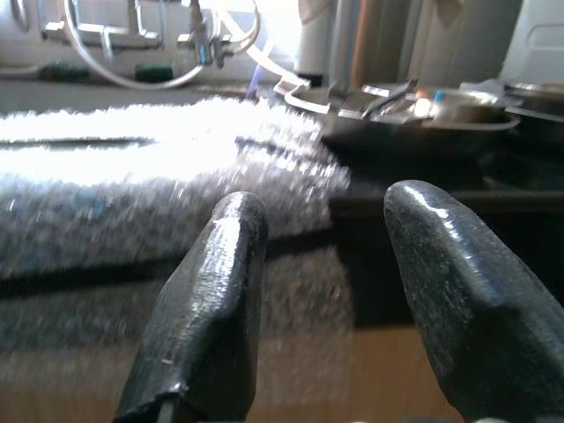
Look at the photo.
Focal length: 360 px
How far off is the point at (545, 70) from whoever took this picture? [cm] Estimated at 50.6 cm.
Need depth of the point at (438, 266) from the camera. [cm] Its depth is about 6.7 cm.
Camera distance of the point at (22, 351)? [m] It's about 0.171 m away.
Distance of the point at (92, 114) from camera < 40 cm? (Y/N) Y
